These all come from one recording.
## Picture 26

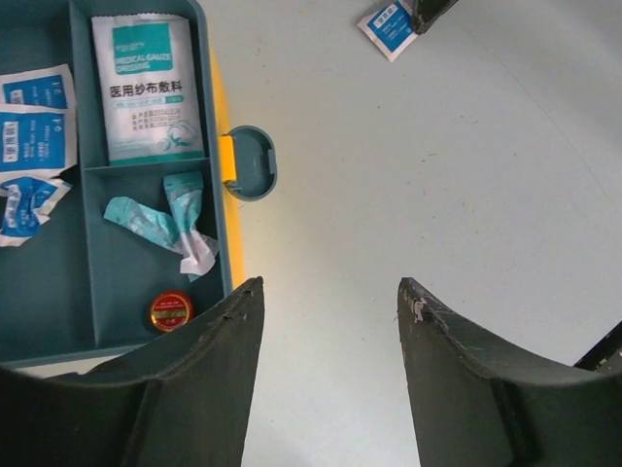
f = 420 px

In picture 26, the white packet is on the left.
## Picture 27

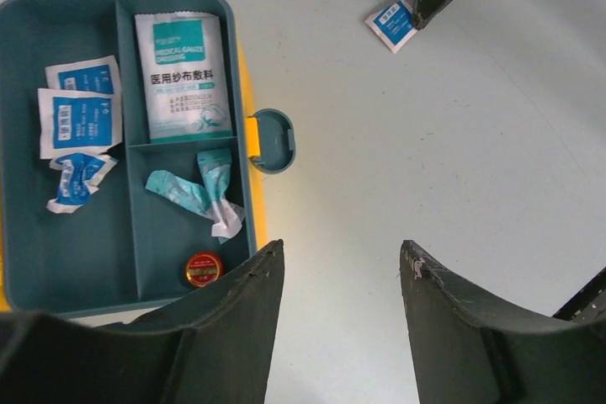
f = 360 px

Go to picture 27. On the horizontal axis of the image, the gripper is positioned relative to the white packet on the right.
